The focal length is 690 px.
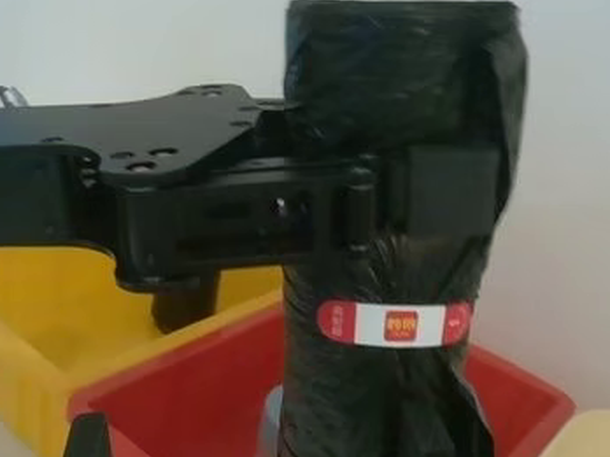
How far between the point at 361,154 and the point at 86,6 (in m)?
0.624

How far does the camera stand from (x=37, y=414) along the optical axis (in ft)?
1.153

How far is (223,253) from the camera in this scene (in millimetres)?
134

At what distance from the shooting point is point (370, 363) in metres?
0.161

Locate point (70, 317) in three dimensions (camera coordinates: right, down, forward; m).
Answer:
(-0.174, 0.066, 0.494)

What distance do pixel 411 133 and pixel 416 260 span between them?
1.09 inches

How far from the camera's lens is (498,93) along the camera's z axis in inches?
5.49

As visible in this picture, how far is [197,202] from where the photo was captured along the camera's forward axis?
12.8 centimetres

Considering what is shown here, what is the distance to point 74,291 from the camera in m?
0.512

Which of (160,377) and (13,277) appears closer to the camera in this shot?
(160,377)

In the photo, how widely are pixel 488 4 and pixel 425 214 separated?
0.136ft

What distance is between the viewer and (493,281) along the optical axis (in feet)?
1.625

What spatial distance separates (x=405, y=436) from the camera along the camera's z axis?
168 mm

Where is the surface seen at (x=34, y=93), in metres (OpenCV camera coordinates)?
(-0.306, -0.153, 0.764)

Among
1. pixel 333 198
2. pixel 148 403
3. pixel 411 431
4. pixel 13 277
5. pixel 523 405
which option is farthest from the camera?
pixel 13 277

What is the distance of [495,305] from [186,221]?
0.403m

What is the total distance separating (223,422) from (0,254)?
0.191 meters

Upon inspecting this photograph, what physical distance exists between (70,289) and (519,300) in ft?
1.066

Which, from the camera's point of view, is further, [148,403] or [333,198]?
[148,403]

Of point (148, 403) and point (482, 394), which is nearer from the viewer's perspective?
point (148, 403)

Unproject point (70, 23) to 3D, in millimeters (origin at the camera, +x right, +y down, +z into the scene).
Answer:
(-241, -211, 702)

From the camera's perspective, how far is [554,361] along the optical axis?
1.576ft

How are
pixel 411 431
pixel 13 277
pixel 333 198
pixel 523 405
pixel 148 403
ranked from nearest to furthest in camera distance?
pixel 333 198, pixel 411 431, pixel 148 403, pixel 523 405, pixel 13 277
